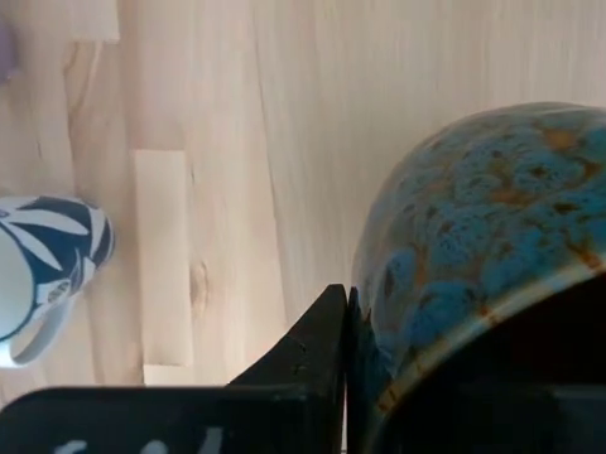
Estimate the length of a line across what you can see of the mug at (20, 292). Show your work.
Real size ≈ 11.1 cm
Endpoints: (20, 197), (20, 366)
Size in pixels = 366 - 197 = 169 px
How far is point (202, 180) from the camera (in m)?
0.323
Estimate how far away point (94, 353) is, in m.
0.357
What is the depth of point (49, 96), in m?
0.312
